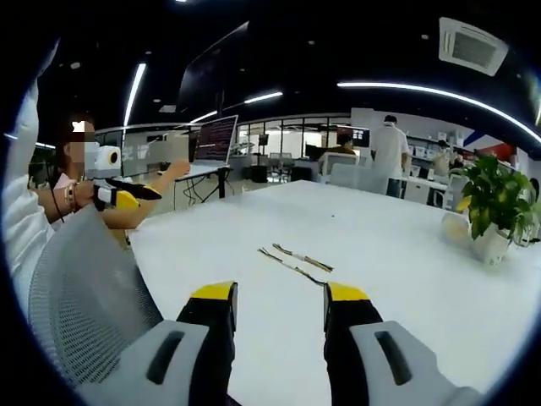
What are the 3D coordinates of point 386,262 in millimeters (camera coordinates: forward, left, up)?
(341, -252, -131)

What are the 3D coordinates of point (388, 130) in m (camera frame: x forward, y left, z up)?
(2.013, -1.575, 1.062)

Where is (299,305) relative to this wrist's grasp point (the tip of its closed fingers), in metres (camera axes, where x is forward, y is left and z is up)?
(0.119, -0.024, -0.101)

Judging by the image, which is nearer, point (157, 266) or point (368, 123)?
point (157, 266)

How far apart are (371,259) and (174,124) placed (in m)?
6.365

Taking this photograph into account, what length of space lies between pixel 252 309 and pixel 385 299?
0.740 ft

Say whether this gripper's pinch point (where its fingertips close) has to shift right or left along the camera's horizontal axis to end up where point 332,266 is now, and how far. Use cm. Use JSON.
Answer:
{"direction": "right", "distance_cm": 10.5}

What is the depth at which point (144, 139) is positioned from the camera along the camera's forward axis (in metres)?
4.339

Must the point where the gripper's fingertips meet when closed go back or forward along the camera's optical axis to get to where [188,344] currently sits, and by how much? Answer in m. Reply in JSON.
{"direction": "back", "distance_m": 0.083}

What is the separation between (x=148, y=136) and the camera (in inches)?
172.80

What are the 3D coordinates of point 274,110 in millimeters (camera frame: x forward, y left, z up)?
(5735, 99, 3396)

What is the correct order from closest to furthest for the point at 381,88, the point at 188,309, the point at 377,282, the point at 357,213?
the point at 188,309 → the point at 377,282 → the point at 357,213 → the point at 381,88

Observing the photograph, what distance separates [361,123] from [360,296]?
615.5 cm

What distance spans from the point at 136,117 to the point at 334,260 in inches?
269.58

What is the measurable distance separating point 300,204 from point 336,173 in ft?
2.191

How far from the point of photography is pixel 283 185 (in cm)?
114.9

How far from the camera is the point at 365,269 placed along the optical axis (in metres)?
0.327

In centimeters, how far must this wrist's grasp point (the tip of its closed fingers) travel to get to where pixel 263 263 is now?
24.1

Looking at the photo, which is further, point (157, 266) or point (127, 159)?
point (127, 159)

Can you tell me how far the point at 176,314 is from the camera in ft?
0.668

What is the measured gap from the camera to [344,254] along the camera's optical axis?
38.9 centimetres

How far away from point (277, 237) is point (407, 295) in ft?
1.142

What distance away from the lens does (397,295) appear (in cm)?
24.0

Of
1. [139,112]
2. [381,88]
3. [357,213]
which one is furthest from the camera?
[139,112]

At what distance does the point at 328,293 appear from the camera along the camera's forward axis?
0.090 metres

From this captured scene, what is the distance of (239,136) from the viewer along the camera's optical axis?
618.0 cm

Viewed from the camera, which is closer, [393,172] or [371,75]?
[393,172]
